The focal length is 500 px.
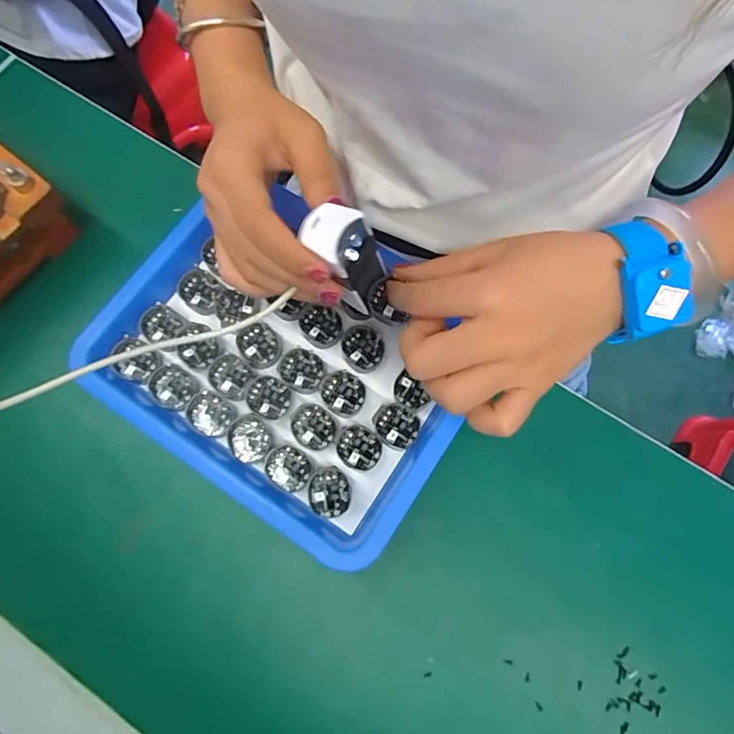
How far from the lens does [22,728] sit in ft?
0.893

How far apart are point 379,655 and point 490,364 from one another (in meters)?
0.178

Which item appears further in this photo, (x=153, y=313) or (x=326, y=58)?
(x=153, y=313)

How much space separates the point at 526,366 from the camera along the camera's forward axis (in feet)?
0.780

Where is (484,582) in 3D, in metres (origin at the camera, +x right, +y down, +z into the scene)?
(0.068, 0.124, 0.290)

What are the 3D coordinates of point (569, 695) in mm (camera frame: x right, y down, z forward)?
(111, 180, 275)

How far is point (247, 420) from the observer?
12.00 inches

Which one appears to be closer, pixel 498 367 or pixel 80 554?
pixel 498 367

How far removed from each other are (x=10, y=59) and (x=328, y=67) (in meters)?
0.335

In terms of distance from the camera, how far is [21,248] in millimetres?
319

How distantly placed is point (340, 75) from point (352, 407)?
177mm

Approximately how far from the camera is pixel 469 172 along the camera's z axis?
24.2 centimetres

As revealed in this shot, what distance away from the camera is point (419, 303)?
254 mm

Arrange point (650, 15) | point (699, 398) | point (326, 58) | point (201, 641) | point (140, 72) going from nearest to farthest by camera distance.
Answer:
point (650, 15) < point (326, 58) < point (201, 641) < point (140, 72) < point (699, 398)

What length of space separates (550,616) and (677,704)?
0.254 feet

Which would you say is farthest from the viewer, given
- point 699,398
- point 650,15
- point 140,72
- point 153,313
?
point 699,398

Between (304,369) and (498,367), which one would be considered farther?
(304,369)

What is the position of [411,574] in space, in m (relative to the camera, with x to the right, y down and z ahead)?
(0.026, 0.122, 0.295)

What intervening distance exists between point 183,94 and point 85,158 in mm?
305

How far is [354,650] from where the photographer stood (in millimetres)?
284

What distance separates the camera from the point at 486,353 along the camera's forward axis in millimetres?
231

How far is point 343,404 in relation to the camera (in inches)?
12.15

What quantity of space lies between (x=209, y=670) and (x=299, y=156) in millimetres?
280
